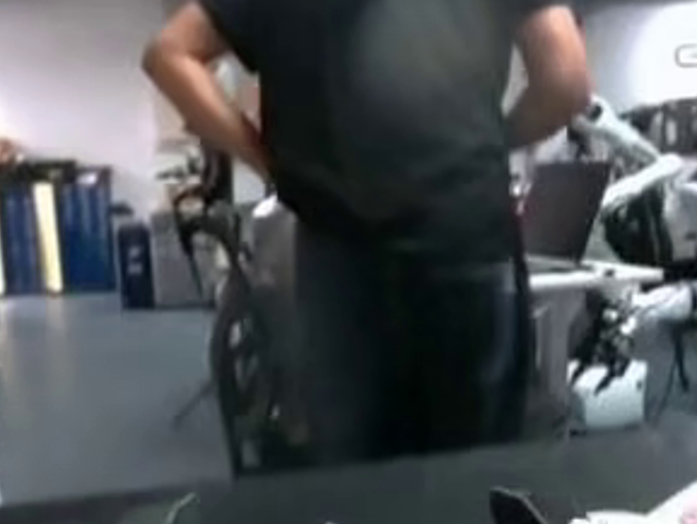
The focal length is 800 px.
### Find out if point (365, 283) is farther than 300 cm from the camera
no

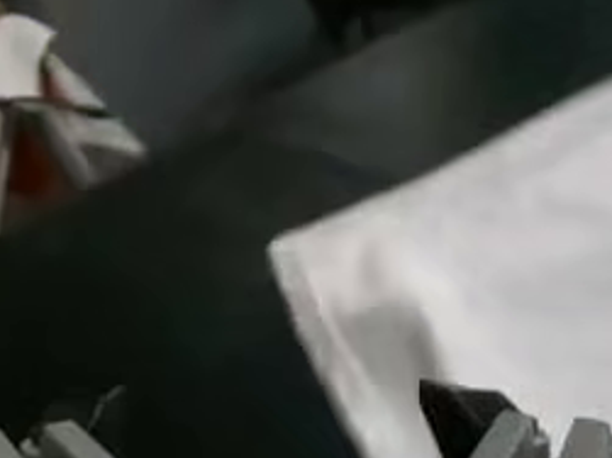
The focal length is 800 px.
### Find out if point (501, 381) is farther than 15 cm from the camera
yes

